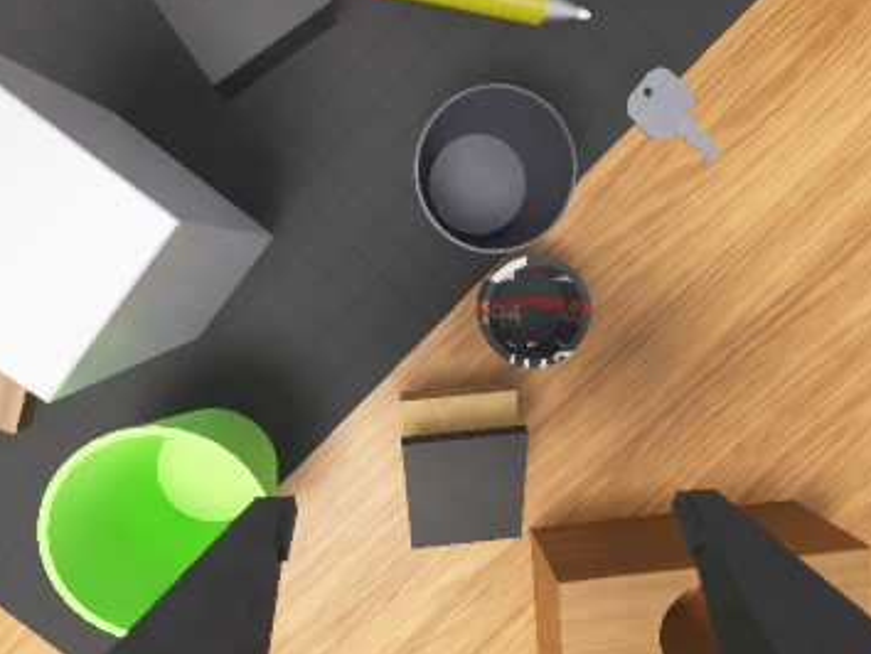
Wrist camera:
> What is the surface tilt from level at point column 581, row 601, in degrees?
0 deg
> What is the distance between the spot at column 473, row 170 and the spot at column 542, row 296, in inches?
2.6 inches
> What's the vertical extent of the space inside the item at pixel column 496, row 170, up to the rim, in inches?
2.0 inches
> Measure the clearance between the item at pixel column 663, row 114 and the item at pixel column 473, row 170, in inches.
2.0 inches
